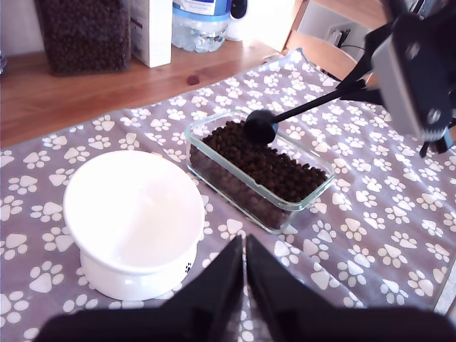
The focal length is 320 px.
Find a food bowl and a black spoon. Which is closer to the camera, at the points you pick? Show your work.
Food bowl: pixel (133, 208), depth ~ 33.9 cm
Black spoon: pixel (260, 126), depth ~ 42.5 cm
Comparison: 33.9 < 42.5
Answer: food bowl
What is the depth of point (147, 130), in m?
0.506
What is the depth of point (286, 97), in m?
0.659
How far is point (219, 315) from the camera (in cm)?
8.0
